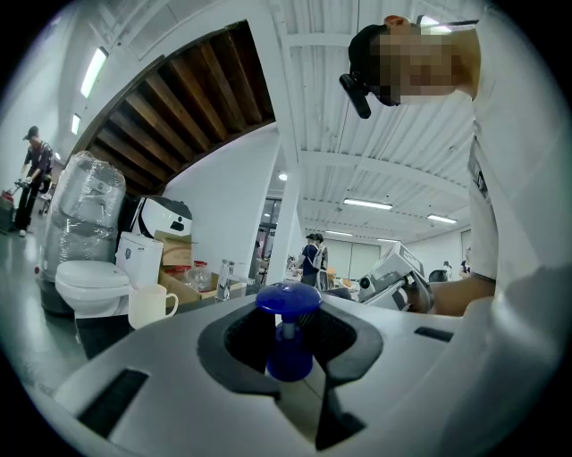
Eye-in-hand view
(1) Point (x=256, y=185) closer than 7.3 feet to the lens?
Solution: yep
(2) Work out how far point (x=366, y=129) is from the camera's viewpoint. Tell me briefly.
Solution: Roughly 4.8 feet from the viewpoint.
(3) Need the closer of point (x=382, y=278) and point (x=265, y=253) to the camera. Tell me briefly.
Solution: Point (x=382, y=278) is nearer.
